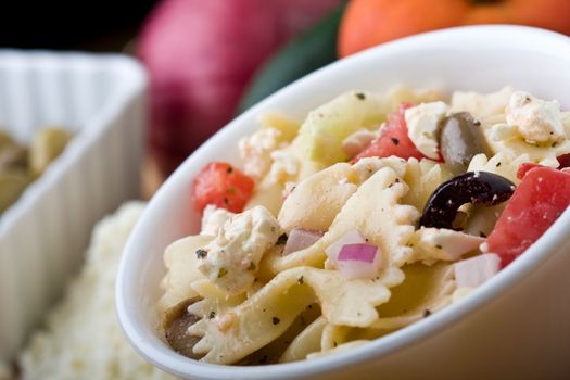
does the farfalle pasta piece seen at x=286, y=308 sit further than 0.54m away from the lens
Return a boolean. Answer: False
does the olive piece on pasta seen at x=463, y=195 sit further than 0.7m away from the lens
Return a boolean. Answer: False
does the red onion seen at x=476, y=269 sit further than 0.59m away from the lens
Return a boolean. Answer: False
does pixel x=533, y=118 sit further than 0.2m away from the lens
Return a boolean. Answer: True
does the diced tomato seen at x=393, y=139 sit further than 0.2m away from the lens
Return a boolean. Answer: True
